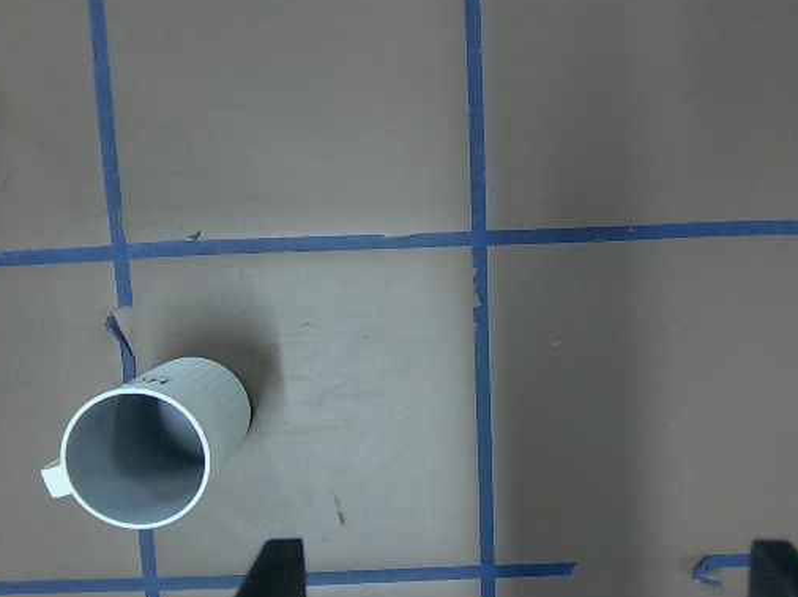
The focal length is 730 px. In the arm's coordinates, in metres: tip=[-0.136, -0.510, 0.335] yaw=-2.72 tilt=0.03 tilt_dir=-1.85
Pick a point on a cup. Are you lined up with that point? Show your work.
Cup: pixel (142, 446)
Spot straight below the gripper: (476, 337)
Offset right in the picture: about -0.221 m
Offset up in the picture: about -0.064 m
Picture right, in the arm's axes = (cos(yaw), sin(yaw)) = (cos(-2.72), sin(-2.72)) = (-0.912, -0.409)
Picture up, in the arm's axes = (-sin(yaw), cos(yaw)) = (0.409, -0.912)
Move = offset right * picture right + offset up * picture up = -0.221 * (-0.912, -0.409) + (-0.064) * (0.409, -0.912) = (0.175, 0.149) m
Goal = tip + move = (-0.136, -0.510) + (0.175, 0.149) = (0.039, -0.361) m
Distance to move = sqrt(0.175^2 + 0.149^2) = 0.230 m
Lined up (within 0.02 m)? 0.230 >= 0.02, so no
